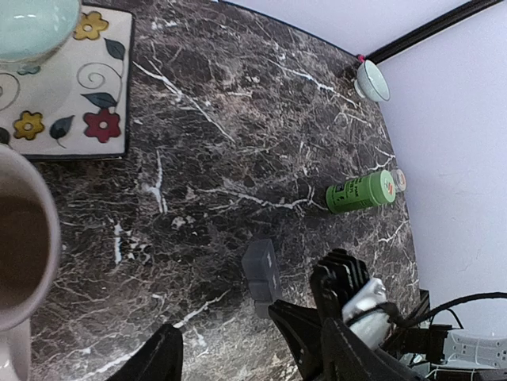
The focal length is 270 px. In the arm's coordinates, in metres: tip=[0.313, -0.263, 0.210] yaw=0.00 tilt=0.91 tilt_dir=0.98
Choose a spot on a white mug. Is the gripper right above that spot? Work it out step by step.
White mug: at (21, 182)
Spot straight below the gripper: (138, 294)
Gap right in the image: about -0.103 m
Gap up in the image: about 0.067 m
Image right, in the arm's axes = (cos(yaw), sin(yaw)) = (cos(0.00), sin(0.00)) = (1.000, 0.000)
Image up, in the arm's axes = (-sin(yaw), cos(yaw)) = (0.000, 1.000)
Move = gap right * image right + gap up * image up = -0.103 * (1.000, 0.000) + 0.067 * (0.000, 1.000) = (-0.103, 0.067) m
Goal = tip + move = (0.313, -0.263) + (-0.103, 0.067) = (0.210, -0.196) m
Distance to move = sqrt((-0.103)^2 + 0.067^2) = 0.123 m
Lined up (within 0.02 m)? 0.123 >= 0.02, so no
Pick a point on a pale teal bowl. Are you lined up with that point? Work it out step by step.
Pale teal bowl: at (36, 27)
Spot straight below the gripper: (138, 294)
Gap right in the image: about -0.167 m
Gap up in the image: about 0.247 m
Image right, in the arm's axes = (cos(yaw), sin(yaw)) = (cos(0.00), sin(0.00)) = (1.000, 0.000)
Image up, in the arm's axes = (-sin(yaw), cos(yaw)) = (0.000, 1.000)
Move = gap right * image right + gap up * image up = -0.167 * (1.000, 0.000) + 0.247 * (0.000, 1.000) = (-0.167, 0.247) m
Goal = tip + move = (0.313, -0.263) + (-0.167, 0.247) = (0.146, -0.016) m
Distance to move = sqrt((-0.167)^2 + 0.247^2) = 0.298 m
Lined up (within 0.02 m)? 0.298 >= 0.02, so no
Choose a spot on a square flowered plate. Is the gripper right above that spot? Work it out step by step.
Square flowered plate: at (64, 109)
Spot straight below the gripper: (138, 294)
Gap right in the image: about -0.103 m
Gap up in the image: about 0.174 m
Image right, in the arm's axes = (cos(yaw), sin(yaw)) = (cos(0.00), sin(0.00)) = (1.000, 0.000)
Image up, in the arm's axes = (-sin(yaw), cos(yaw)) = (0.000, 1.000)
Move = gap right * image right + gap up * image up = -0.103 * (1.000, 0.000) + 0.174 * (0.000, 1.000) = (-0.103, 0.174) m
Goal = tip + move = (0.313, -0.263) + (-0.103, 0.174) = (0.210, -0.089) m
Distance to move = sqrt((-0.103)^2 + 0.174^2) = 0.202 m
Lined up (within 0.02 m)? 0.202 >= 0.02, so no
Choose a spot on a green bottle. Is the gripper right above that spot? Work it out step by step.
Green bottle: at (374, 190)
Spot straight below the gripper: (138, 294)
Gap right in the image: about 0.286 m
Gap up in the image: about 0.131 m
Image right, in the arm's axes = (cos(yaw), sin(yaw)) = (cos(0.00), sin(0.00)) = (1.000, 0.000)
Image up, in the arm's axes = (-sin(yaw), cos(yaw)) = (0.000, 1.000)
Move = gap right * image right + gap up * image up = 0.286 * (1.000, 0.000) + 0.131 * (0.000, 1.000) = (0.286, 0.131) m
Goal = tip + move = (0.313, -0.263) + (0.286, 0.131) = (0.599, -0.132) m
Distance to move = sqrt(0.286^2 + 0.131^2) = 0.315 m
Lined up (within 0.02 m)? 0.315 >= 0.02, so no
